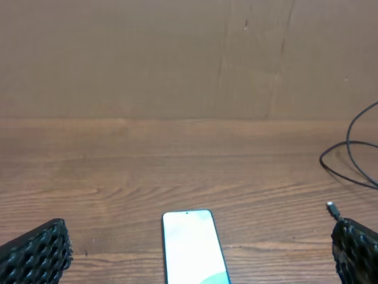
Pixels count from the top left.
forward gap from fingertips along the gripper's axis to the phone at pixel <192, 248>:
0.17 m
